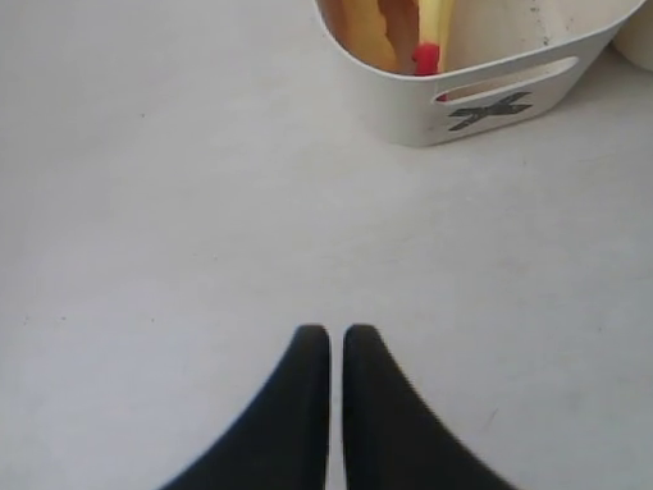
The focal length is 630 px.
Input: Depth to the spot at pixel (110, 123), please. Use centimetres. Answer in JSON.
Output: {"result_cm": 47.5}
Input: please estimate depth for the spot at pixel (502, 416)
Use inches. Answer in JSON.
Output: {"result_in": 16.0}
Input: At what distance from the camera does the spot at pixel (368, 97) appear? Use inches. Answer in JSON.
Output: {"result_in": 14.2}
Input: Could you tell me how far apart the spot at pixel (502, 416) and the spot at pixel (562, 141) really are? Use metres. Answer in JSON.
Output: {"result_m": 0.186}
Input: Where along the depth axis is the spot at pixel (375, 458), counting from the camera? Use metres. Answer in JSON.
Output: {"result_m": 0.076}
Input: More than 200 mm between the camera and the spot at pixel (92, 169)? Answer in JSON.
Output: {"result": true}
